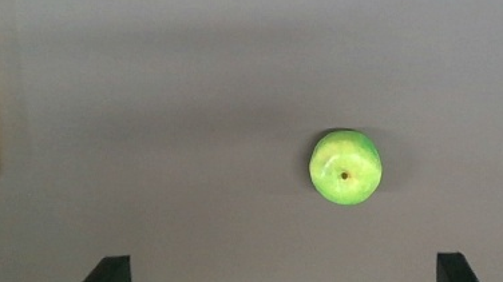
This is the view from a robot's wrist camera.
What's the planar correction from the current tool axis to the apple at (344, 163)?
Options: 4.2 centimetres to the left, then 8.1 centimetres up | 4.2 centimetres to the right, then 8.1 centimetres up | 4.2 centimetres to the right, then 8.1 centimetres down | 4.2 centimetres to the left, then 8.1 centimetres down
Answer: 4.2 centimetres to the right, then 8.1 centimetres down
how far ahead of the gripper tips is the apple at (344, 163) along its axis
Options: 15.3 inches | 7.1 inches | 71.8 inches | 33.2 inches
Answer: 15.3 inches
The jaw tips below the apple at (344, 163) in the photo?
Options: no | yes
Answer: yes
